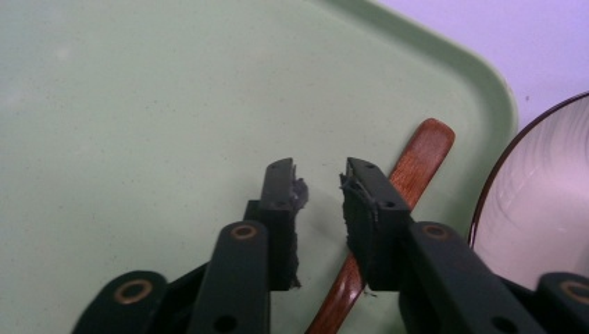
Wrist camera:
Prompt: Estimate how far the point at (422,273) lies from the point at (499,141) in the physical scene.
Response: 9.7 centimeters

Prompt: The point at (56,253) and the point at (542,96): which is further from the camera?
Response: The point at (542,96)

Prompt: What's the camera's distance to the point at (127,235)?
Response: 12.4 centimeters

